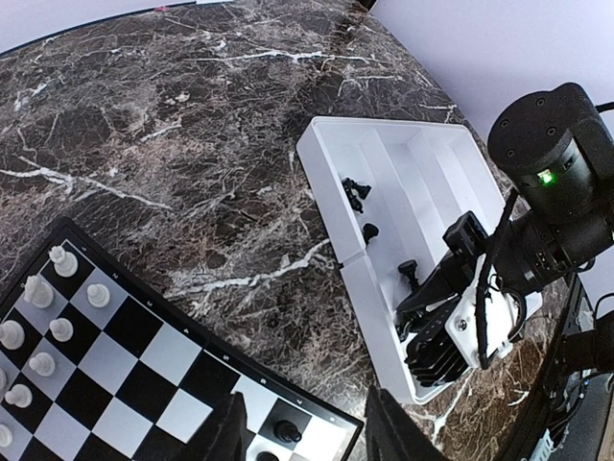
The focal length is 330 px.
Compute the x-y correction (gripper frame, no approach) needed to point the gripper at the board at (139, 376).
left 10.8 cm / down 7.7 cm
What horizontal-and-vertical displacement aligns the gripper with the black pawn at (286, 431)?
left 1.2 cm / down 12.5 cm
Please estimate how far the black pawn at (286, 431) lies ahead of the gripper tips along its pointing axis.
6.6 cm
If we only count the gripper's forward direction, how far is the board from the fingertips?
6.8 cm
